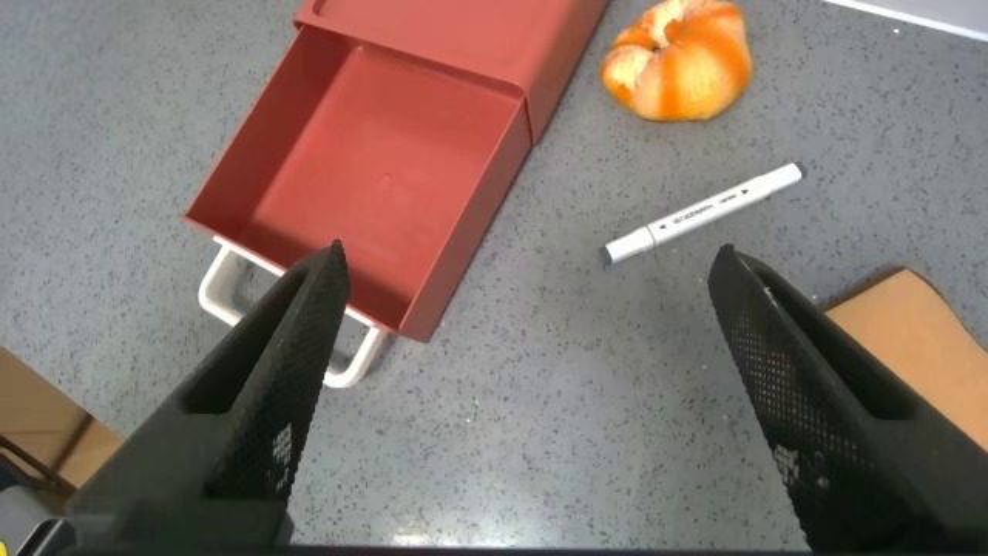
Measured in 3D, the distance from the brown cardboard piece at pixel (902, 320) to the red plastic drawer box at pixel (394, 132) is 37.8 cm.
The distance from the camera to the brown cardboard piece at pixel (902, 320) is 29.8 cm.
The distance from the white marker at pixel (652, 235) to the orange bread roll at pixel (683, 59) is 12.5 cm.
